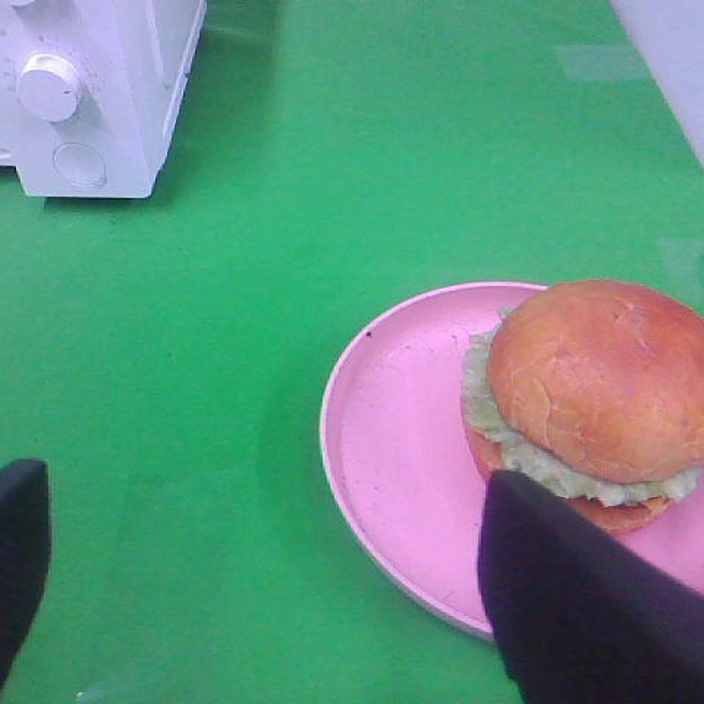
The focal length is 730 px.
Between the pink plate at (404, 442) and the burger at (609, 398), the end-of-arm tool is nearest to the burger.
